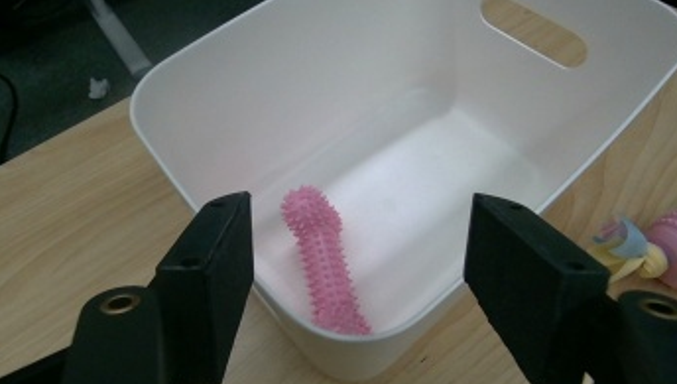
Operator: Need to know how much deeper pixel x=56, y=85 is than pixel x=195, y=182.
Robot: 108.3 centimeters
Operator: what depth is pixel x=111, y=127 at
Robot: 38.8 centimeters
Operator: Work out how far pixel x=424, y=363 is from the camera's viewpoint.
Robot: 28.2 centimeters
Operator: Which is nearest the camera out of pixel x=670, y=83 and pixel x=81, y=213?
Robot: pixel x=81, y=213
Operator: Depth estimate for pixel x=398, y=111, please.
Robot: 38.4 centimeters
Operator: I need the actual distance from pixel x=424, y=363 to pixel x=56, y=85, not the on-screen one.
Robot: 153.0 centimeters
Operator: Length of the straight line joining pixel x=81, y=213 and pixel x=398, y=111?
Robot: 28.2 centimeters
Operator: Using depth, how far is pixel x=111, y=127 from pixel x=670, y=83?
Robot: 52.3 centimeters
